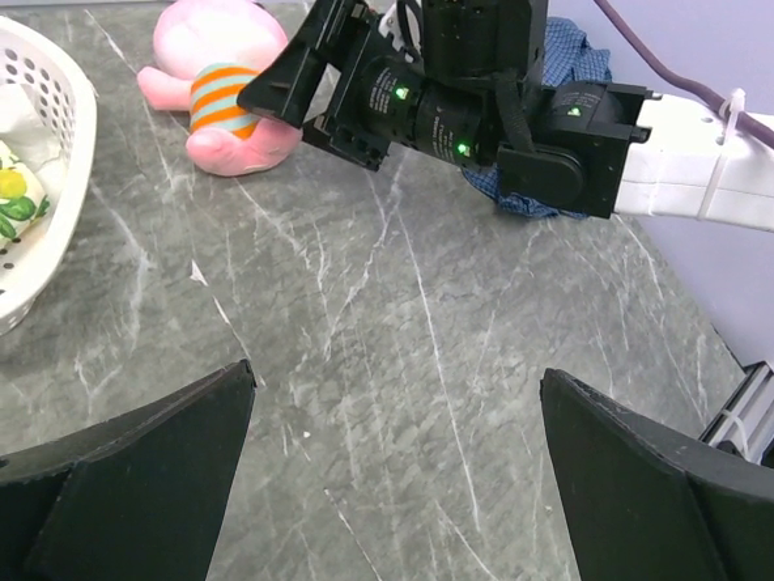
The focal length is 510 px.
The white oval basket at pixel (x=33, y=59) lands on which side, right or left, if the image is flipped side-to-side? Answer: right
Coming at the pink toy from the side nearest the gripper: is that from the right or left in the image? Answer: right
Would a gripper entering from the left border of the photo reach the striped shirt at pixel (x=216, y=88) sooner than one entering from the right border? Answer: yes
